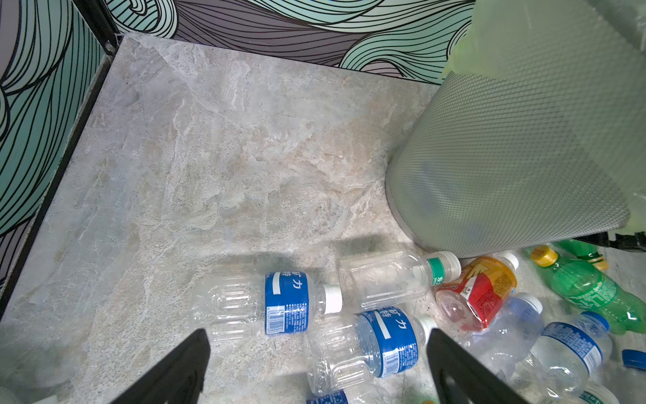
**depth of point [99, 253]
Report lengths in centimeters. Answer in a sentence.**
Point [99, 253] is at a depth of 27.0 centimeters.

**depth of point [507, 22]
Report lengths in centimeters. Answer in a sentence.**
Point [507, 22] is at a depth of 17.0 centimeters.

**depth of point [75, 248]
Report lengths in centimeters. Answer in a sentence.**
Point [75, 248] is at a depth of 26.7 centimeters.

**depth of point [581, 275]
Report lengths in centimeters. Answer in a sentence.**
Point [581, 275] is at a depth of 35.3 centimeters.

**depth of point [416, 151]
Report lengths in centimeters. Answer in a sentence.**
Point [416, 151] is at a depth of 30.4 centimeters.

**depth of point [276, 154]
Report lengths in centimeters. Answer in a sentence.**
Point [276, 154] is at a depth of 36.6 centimeters.

